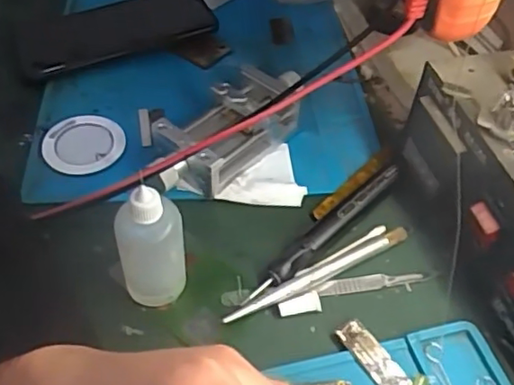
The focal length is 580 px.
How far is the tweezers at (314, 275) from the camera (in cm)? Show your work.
Opposite edges: (223, 323), (405, 232)
Actual size across the view ≈ 12.0 cm
Size in the image = √((405 - 223)² + (323 - 232)²) = 203 px
Distance = focal length × actual size / size in the image = 580 × 12.0 / 203 = 34.3 cm
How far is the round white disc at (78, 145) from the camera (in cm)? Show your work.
Opposite edges: (40, 145), (126, 145)
Actual size across the view ≈ 6.2 cm
Size in the image = 126 - 40 = 86 px
Distance = focal length × actual size / size in the image = 580 × 6.2 / 86 = 41.8 cm
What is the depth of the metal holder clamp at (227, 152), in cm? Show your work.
Opposite edges: (164, 186), (298, 102)
Actual size across the view ≈ 11.2 cm
Size in the image = √((298 - 164)² + (186 - 102)²) = 158 px
Distance = focal length × actual size / size in the image = 580 × 11.2 / 158 = 41.1 cm
